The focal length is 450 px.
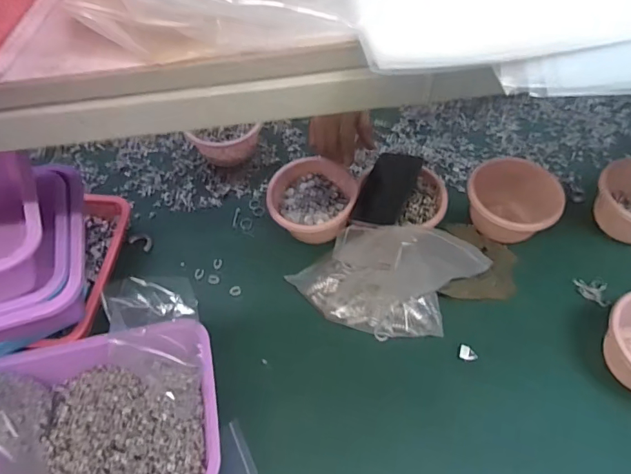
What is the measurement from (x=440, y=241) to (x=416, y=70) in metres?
0.422

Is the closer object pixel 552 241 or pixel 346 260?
pixel 346 260

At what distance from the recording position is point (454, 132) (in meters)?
0.923

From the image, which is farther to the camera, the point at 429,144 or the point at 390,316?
the point at 429,144

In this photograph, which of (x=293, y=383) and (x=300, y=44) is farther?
(x=293, y=383)

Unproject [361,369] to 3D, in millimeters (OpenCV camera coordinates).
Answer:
(71, 203, 696)

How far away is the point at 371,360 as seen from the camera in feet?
2.313

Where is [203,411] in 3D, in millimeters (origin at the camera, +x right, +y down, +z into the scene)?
(-141, 219, 569)

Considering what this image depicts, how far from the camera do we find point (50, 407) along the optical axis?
584 millimetres

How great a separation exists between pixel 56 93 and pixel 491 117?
847 mm

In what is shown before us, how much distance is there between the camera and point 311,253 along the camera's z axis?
2.506 feet

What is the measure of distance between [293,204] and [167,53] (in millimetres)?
474

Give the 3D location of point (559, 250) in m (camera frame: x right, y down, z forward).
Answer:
(0.423, 0.024, 0.784)

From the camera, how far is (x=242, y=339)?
68.1 cm

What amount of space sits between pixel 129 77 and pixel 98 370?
1.505 feet

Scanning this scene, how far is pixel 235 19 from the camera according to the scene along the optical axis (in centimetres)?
29.3

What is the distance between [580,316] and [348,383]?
1.303 feet

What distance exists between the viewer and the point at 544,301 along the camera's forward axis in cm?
76.7

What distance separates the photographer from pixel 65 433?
54.3 centimetres

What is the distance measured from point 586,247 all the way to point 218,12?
2.409ft

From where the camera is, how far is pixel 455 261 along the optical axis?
683mm

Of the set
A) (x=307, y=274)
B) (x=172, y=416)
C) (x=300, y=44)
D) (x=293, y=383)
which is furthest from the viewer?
(x=307, y=274)

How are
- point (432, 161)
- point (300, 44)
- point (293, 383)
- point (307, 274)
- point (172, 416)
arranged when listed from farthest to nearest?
point (432, 161) > point (307, 274) > point (293, 383) > point (172, 416) > point (300, 44)
